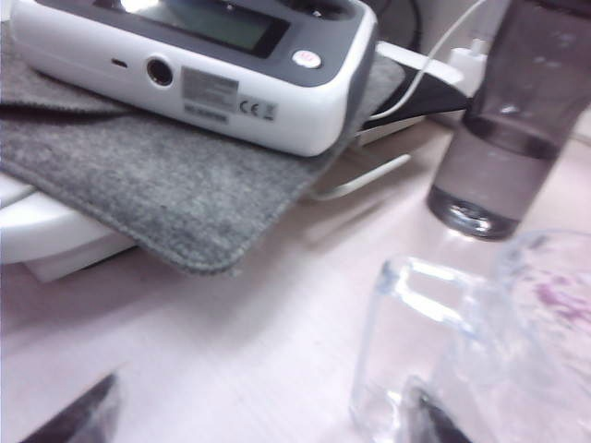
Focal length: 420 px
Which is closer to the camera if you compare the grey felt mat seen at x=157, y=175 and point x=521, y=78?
grey felt mat seen at x=157, y=175
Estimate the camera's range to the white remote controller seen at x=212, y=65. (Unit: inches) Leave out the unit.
7
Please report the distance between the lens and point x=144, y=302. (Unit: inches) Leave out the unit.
8
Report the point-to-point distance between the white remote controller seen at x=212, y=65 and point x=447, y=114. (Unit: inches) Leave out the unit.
14
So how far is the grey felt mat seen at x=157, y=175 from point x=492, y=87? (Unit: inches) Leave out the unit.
8
